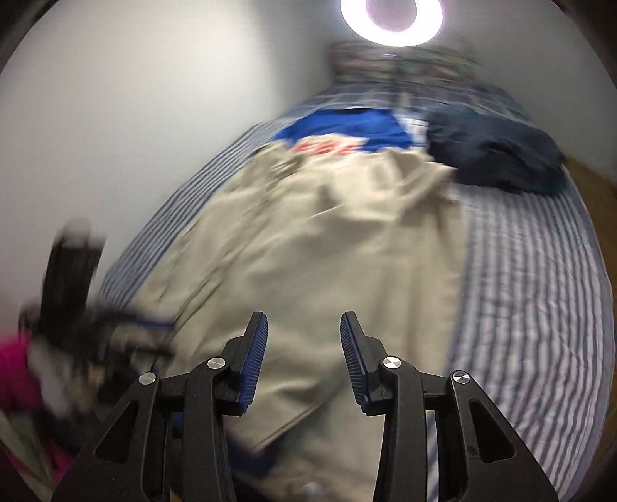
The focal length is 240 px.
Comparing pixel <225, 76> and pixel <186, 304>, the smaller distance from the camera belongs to pixel <186, 304>.
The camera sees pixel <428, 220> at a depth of twenty-eight centimetres.
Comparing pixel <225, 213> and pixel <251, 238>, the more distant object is pixel <225, 213>.
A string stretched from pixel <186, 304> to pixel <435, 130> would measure forty-eight centimetres.
